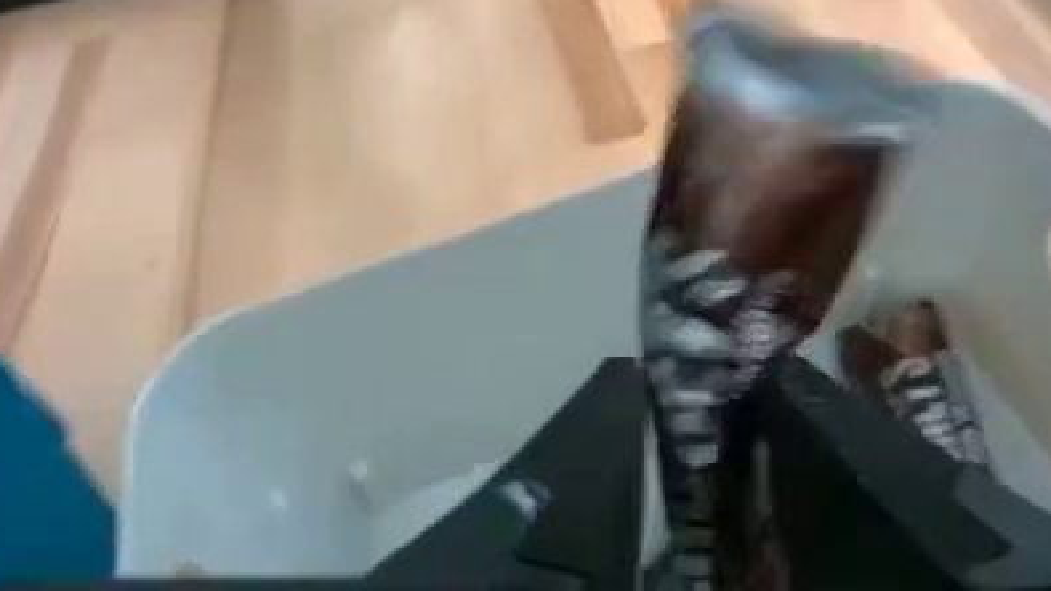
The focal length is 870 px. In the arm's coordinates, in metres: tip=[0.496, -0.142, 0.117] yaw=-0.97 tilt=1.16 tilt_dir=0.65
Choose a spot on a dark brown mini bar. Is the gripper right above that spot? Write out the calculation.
Dark brown mini bar: pixel (730, 352)
Spot straight below the gripper: (722, 401)
Offset right in the picture: about 0.002 m
Offset up in the picture: about -0.005 m, after correcting for the viewing angle (in raw pixels, the point is above the landing spot)
Picture right, in the arm's axes = (cos(yaw), sin(yaw)) = (cos(-0.97), sin(-0.97)) = (0.565, -0.825)
Picture up, in the arm's axes = (-sin(yaw), cos(yaw)) = (0.825, 0.565)
Move = offset right * picture right + offset up * picture up = 0.002 * (0.565, -0.825) + (-0.005) * (0.825, 0.565) = (-0.003, -0.004) m
Target = tip + move = (0.496, -0.142) + (-0.003, -0.004) = (0.493, -0.146) m
Distance to move = sqrt((-0.003)^2 + (-0.004)^2) = 0.005 m
Lined up (within 0.02 m)? 0.005 < 0.02, so yes
